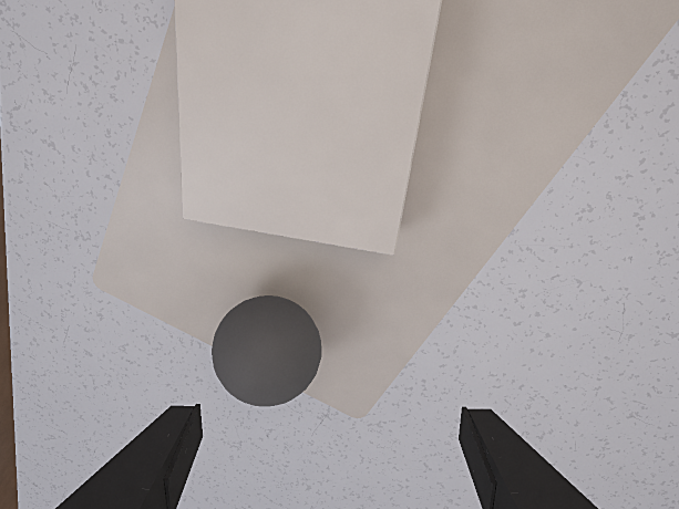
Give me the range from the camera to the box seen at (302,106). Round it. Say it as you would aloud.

twenty-four centimetres

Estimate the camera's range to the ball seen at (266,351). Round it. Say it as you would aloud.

twenty-nine centimetres

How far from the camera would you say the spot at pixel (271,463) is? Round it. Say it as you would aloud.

forty-two centimetres

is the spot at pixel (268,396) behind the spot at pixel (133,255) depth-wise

no

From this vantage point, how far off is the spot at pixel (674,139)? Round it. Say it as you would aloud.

twenty-six centimetres

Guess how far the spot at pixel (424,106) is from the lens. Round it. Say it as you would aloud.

twenty-seven centimetres

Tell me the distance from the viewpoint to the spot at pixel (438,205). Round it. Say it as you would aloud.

twenty-nine centimetres

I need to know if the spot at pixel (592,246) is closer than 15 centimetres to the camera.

no

